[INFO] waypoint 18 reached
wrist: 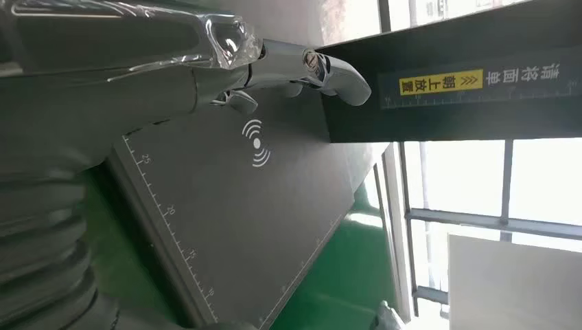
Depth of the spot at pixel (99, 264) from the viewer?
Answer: approx. 20.5 cm
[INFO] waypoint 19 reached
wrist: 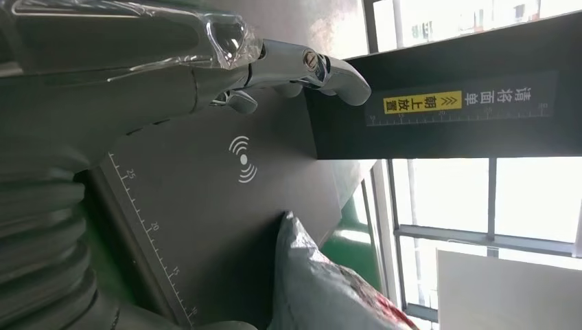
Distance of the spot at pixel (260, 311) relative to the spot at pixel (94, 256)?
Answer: approx. 18.5 cm
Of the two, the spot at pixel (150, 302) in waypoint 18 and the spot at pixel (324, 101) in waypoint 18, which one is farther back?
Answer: the spot at pixel (324, 101) in waypoint 18
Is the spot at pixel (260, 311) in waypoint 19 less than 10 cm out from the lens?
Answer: no
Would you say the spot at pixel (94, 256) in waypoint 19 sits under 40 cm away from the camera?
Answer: yes
